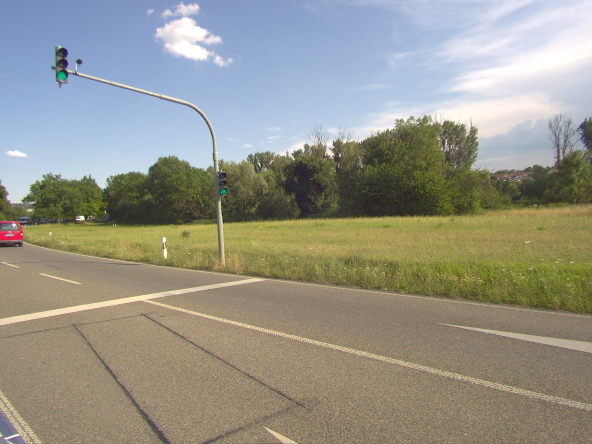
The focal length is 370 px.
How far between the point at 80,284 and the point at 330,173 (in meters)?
61.8

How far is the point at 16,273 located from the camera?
37.3 feet

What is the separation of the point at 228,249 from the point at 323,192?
2286 inches

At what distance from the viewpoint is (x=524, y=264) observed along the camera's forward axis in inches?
325

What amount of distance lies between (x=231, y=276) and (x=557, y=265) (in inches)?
312

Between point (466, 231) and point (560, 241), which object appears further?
point (466, 231)

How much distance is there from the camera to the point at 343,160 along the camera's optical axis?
61.5 metres

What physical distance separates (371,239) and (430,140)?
37.1 meters

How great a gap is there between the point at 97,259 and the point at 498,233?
17.2m

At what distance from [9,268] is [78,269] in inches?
120

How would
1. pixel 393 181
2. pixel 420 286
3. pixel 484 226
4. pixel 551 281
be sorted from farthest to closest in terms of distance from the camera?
pixel 393 181 → pixel 484 226 → pixel 420 286 → pixel 551 281

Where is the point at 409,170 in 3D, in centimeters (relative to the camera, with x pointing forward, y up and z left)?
(4654, 620, -1399)

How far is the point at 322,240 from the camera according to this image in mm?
15977

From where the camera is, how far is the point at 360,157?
6080 cm

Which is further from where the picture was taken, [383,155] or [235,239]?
[383,155]

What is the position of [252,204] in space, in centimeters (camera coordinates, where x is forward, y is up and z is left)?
(7603, 352, 901)

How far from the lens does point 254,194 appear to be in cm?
7067

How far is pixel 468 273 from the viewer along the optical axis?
8577 mm

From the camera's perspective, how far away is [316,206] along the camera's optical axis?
6816 centimetres

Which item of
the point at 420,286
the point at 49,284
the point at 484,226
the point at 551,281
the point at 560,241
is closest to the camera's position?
the point at 551,281

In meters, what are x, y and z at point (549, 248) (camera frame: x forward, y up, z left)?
(10.69, -0.71, -7.03)

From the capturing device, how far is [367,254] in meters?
11.3

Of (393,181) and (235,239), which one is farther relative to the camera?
(393,181)
